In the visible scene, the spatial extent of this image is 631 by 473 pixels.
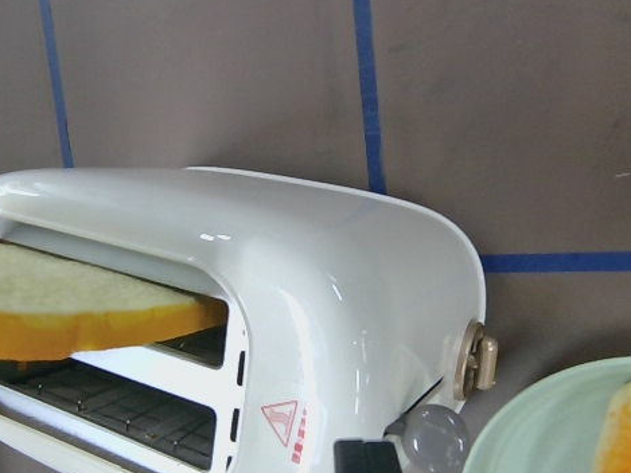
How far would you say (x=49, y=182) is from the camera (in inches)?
10.10

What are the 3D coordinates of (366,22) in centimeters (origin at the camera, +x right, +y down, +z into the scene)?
(2.8, -11.8, 34.8)

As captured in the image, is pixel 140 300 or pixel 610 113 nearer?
pixel 140 300

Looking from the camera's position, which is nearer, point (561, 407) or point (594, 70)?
point (594, 70)

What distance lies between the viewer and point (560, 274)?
0.321m

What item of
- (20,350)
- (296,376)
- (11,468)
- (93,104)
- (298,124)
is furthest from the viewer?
(11,468)

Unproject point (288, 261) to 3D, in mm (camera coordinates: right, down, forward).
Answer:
(-9, 8, 206)

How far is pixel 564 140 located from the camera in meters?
0.311

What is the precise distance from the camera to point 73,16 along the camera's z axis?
1.458 feet

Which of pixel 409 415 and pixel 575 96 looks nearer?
pixel 409 415

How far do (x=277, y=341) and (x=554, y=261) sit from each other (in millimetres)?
179

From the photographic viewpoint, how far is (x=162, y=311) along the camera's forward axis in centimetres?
21.6

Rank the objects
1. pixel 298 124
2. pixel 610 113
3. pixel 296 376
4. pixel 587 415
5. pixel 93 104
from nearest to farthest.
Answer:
pixel 296 376, pixel 610 113, pixel 587 415, pixel 298 124, pixel 93 104

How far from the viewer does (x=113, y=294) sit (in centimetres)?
21.7

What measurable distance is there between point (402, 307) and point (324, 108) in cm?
17.4

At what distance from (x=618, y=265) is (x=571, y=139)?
0.067 m

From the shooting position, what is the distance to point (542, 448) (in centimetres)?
33.4

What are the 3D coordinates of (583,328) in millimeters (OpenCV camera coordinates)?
(137, 47, 319)

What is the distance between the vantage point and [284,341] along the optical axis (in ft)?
0.674

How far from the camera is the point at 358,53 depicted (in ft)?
1.157

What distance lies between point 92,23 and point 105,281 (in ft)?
0.899

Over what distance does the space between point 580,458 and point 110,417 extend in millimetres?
240

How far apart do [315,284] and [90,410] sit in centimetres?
13.7
